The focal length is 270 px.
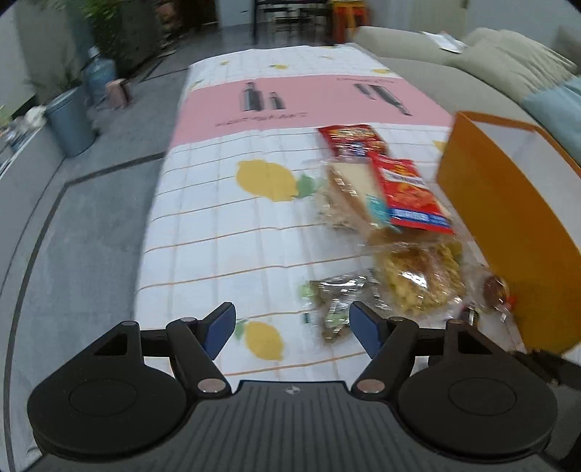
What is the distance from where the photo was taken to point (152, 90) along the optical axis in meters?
1.715

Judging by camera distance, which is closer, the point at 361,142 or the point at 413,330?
the point at 413,330

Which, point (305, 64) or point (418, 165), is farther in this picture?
point (305, 64)

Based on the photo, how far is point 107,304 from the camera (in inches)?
25.96

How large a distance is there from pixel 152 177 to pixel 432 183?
103.2cm

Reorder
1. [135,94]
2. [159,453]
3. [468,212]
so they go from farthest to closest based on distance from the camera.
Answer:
[135,94], [468,212], [159,453]

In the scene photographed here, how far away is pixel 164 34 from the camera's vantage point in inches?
114.74

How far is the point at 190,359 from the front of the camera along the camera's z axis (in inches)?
2.70

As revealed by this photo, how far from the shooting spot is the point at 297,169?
353 millimetres

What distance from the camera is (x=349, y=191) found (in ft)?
0.819

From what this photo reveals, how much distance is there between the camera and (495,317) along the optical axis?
0.218 meters

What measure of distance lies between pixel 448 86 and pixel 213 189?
0.758m

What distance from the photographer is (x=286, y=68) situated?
64.3cm

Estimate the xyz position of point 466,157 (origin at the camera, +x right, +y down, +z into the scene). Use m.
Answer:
(0.208, -0.102, 0.262)

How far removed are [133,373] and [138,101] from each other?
2191 mm

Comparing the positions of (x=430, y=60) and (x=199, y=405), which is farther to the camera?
(x=430, y=60)

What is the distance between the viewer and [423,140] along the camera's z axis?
40.7cm

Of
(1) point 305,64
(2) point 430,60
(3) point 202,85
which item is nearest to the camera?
(3) point 202,85

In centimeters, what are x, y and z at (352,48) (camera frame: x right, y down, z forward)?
(23.8, -76.4, 84.4)

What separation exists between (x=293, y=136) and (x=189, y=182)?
6.92 inches

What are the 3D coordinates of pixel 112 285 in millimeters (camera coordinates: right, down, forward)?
(-550, 131, 696)

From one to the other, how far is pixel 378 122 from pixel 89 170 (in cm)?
138.4

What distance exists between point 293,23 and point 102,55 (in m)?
2.743
